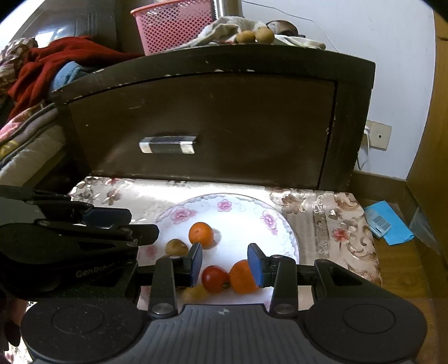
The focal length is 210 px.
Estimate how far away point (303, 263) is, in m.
0.221
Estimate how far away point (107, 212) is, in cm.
16.7
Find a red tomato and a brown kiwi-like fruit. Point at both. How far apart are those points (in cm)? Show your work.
Red tomato: pixel (214, 279), depth ~ 19.2 cm
Brown kiwi-like fruit: pixel (176, 246), depth ~ 22.6 cm
Offset across the image ~ 5.2 cm
Depth offset = 22.6 - 19.2 = 3.4 cm
Distance = sqrt(offset across the image**2 + depth offset**2) = sqrt(5.2**2 + 3.4**2) = 6.2 cm
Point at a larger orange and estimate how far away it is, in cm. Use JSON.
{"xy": [242, 277], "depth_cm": 18.8}
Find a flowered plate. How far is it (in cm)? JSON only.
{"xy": [268, 221], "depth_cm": 24.8}
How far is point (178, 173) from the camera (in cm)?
33.4
